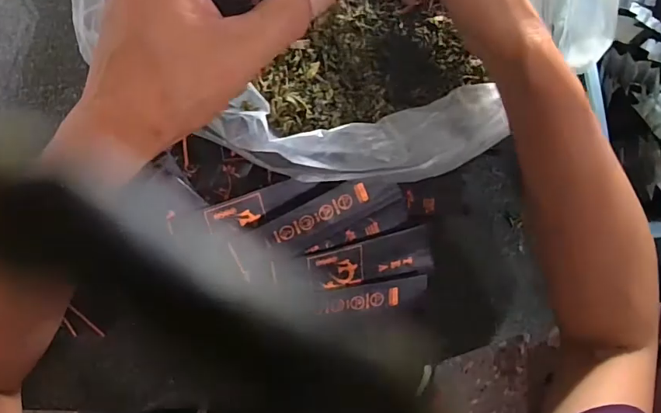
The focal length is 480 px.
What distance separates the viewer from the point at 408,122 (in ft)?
0.943

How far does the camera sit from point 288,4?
0.181m

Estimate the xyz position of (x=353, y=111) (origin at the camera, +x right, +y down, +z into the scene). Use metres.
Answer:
(0.015, -0.059, 0.300)

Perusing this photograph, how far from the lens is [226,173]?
353mm

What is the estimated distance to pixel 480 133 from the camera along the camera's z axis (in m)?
0.317

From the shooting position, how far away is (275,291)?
1.144ft

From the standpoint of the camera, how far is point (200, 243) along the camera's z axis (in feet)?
1.088

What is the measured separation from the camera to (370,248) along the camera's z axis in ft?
1.185

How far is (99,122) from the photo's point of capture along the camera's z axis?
17.8cm

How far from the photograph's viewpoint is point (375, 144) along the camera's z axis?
11.04 inches
